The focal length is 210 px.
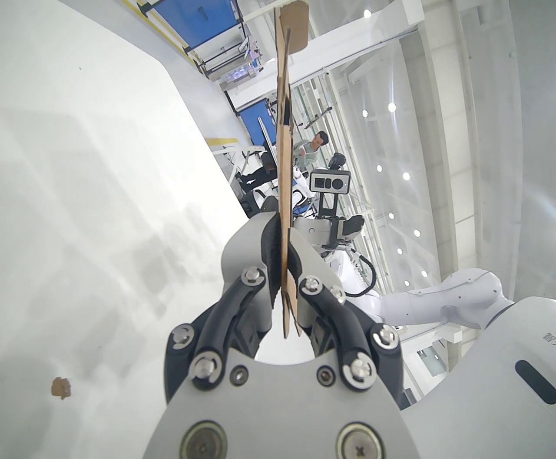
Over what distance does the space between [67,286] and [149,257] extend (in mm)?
87

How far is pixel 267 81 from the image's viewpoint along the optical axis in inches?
169.01

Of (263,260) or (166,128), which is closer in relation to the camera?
(263,260)

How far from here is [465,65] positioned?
102.86 inches

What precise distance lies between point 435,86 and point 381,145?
7.237ft

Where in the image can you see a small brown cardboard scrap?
(60, 388)

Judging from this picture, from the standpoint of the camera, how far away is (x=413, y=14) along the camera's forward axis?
2454 millimetres

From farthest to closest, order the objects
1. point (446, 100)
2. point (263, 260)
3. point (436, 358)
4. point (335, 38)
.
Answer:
point (436, 358)
point (335, 38)
point (446, 100)
point (263, 260)

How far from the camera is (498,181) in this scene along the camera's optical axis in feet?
9.791

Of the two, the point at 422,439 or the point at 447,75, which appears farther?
the point at 447,75

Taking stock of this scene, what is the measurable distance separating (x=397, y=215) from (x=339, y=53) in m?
3.970

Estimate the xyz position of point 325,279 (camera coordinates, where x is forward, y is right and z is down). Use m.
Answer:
(0.095, 0.019, 0.023)

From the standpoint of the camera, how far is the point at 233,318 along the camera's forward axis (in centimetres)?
7.6

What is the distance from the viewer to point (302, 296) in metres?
0.086

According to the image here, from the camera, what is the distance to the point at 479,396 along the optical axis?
295 millimetres

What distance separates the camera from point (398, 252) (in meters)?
5.809

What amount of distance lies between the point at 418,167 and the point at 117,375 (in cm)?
529.5

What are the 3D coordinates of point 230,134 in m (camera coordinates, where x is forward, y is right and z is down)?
(3.985, -1.033, -1.833)
